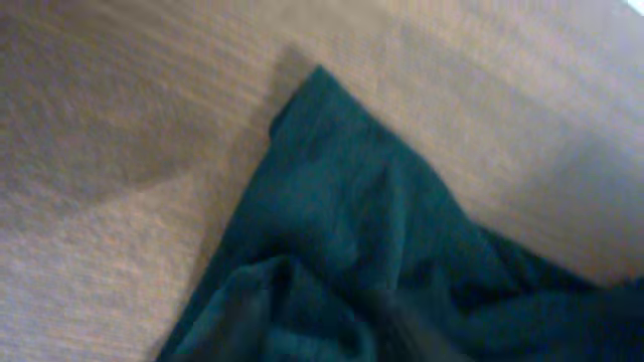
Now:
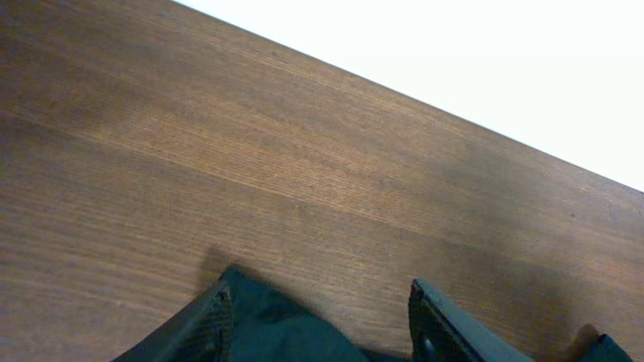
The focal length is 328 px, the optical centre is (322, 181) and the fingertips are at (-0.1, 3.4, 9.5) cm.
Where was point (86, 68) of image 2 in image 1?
out of view
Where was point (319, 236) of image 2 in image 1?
[422, 70]
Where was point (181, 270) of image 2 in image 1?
[252, 65]
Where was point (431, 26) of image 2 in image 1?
out of view
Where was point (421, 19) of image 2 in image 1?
out of view
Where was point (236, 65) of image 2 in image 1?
out of view
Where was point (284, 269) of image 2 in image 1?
[378, 102]
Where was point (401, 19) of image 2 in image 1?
out of view
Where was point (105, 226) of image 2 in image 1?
out of view
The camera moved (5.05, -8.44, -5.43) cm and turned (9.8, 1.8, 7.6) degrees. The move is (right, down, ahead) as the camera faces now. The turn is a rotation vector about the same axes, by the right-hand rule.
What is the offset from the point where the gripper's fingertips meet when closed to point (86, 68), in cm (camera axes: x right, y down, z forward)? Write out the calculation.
In image 1: out of view, so can't triangulate
Estimated depth ~ 24.2 cm
Right of the camera ~ -17.7 cm
Down from the camera ~ -8.5 cm
From the fingertips = (right, down, depth) - fingertips = (-17.7, -8.5, 24.2) - (-0.1, 3.4, 9.5) = (-17.6, -11.9, 14.7) cm
Between the fingers? no
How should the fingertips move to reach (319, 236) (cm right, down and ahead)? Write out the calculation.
In image 1: (422, 70)
Lens distortion: small
Corrected for the turn = (422, 70) rotated by (-9.8, -1.8, -7.6) degrees = (396, 119)
Parallax in y = 119 - 236 = -117 px
Pixels from centre = 119 - 181 = -62 px
Depth = (focal length * move down - pixels from centre * move ahead) / parallax = (328 * (-8.44) - (-62) * (-5.43)) / (-117) = (-2768.32 - 336.66) / (-117) = -3104.98 / (-117) = 26.5 cm
Right of the camera = (x - centre x) * depth / focal length = (319 - 322) * 26.5 / 328 = -0.2 cm
Down from the camera = (y - centre y) * depth / focal length = (236 - 181) * 26.5 / 328 = 4.4 cm
From the fingertips = (right, down, depth) - fingertips = (-0.2, 4.4, 26.5) - (-0.1, 3.4, 9.5) = (-0.1, 1.0, 17.0) cm
Between the fingers? no
